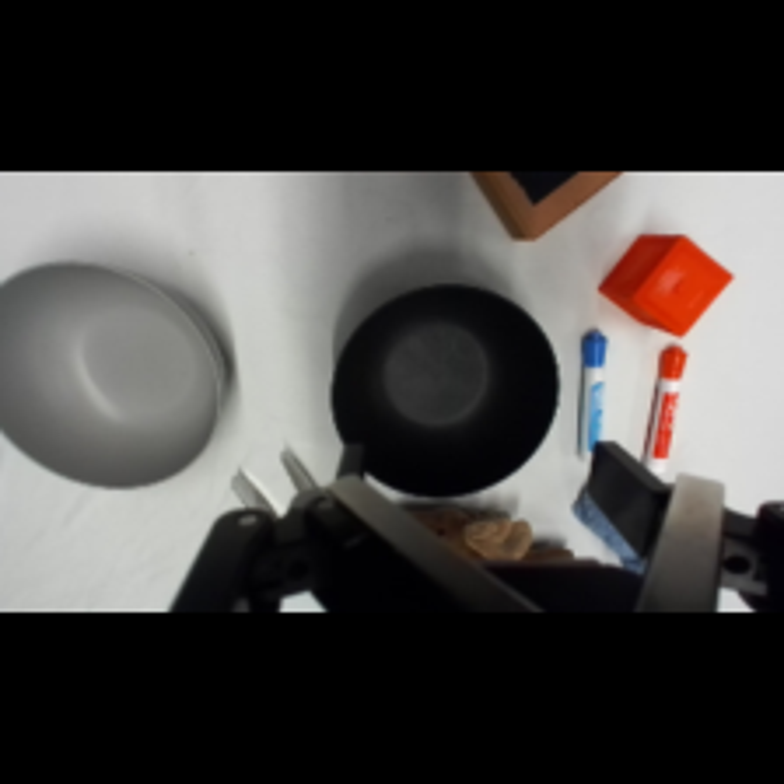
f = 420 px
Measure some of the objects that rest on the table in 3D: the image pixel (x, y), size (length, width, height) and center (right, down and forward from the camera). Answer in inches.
1. red cube: [663, 281]; [2.5, 2.4, 2.0]; [8.2, -3.3, 13.2] in
2. black bowl: [446, 390]; [6.6, 6.5, 2.2]; [1.7, -0.1, 13.9] in

